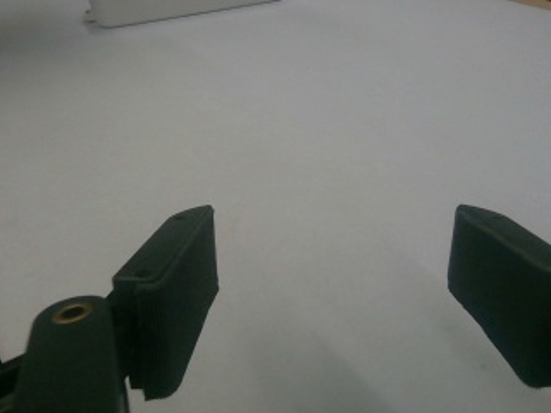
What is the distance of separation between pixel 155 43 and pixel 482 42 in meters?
0.29

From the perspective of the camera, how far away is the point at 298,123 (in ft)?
0.79

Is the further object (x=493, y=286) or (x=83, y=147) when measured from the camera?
(x=83, y=147)

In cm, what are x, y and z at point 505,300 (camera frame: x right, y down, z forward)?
(4.9, 2.0, 7.7)

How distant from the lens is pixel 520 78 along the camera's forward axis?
264 millimetres

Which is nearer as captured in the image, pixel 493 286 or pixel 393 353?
pixel 493 286

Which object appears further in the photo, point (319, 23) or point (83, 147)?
point (319, 23)

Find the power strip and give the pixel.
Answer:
(171, 12)

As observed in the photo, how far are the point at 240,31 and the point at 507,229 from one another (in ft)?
1.09

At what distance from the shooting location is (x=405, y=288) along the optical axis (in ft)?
0.49

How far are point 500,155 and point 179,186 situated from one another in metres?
0.18

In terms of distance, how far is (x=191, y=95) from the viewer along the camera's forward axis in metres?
0.27

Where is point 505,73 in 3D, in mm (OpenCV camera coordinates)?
(173, -100, 270)

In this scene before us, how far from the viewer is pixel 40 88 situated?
0.970ft

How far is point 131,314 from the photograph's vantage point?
67mm

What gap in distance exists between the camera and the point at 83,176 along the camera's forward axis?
216 mm

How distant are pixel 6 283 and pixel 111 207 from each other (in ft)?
0.18

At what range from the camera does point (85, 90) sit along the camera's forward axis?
29.0 cm
